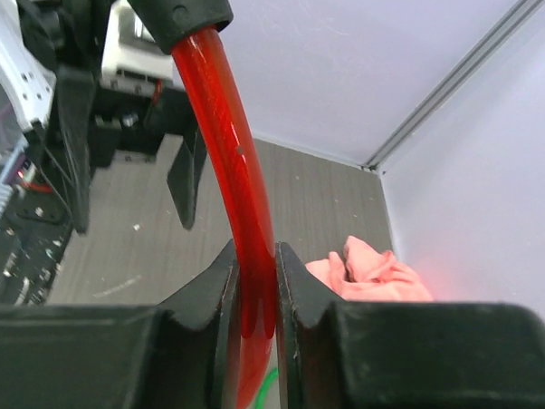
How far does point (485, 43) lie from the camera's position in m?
0.761

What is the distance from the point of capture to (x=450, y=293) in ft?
2.422

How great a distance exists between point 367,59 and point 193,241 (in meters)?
0.555

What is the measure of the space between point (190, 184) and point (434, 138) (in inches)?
28.90

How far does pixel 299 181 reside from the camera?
0.894 meters

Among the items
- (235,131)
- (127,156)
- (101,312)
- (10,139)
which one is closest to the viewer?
(101,312)

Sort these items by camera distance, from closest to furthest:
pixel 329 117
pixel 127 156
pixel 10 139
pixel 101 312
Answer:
pixel 101 312 → pixel 127 156 → pixel 10 139 → pixel 329 117

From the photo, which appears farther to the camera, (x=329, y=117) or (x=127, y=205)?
(x=329, y=117)

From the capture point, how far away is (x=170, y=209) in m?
0.707

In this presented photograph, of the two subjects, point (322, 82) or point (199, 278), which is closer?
point (199, 278)

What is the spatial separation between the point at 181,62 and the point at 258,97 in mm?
829

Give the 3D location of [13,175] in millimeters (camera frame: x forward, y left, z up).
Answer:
(616, 461, 52)

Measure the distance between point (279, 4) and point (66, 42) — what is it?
0.481m

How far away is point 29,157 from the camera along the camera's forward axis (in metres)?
0.571

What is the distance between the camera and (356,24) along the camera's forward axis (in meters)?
0.739

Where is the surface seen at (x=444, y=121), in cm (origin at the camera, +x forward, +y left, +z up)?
(85.7, -41.3, 19.8)

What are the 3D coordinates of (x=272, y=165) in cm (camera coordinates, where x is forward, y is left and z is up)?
(88.7, -0.1, 9.7)

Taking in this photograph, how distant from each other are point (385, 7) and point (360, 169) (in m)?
0.430

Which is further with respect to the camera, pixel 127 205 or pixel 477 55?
pixel 477 55

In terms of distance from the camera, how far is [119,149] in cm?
33.7

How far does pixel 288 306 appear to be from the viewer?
8.2 cm

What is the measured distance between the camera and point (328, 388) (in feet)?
0.153

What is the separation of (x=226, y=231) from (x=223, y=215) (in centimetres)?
3.8
